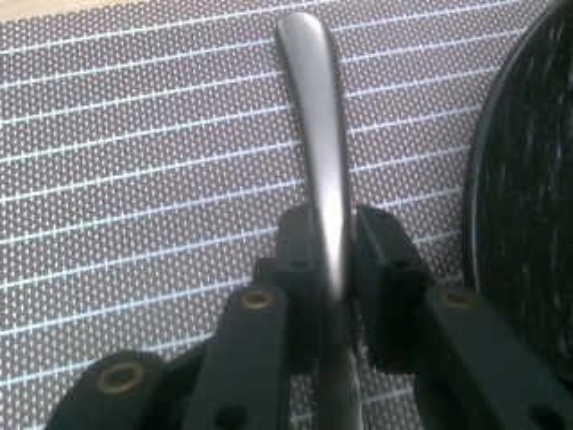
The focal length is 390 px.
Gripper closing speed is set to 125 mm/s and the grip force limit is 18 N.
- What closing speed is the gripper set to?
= The gripper closing speed is set to 125 mm/s.
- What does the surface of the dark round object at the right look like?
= It is black with faint, lighter streaks and specks.
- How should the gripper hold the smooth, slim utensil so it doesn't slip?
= Close the fingers squarely on both sides of the handle and keep a firm, steady grip while lifting.
- what depth is pixel (376, 24) at
Answer in millimetres.
= 130
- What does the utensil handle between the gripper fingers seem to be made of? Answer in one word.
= Metal
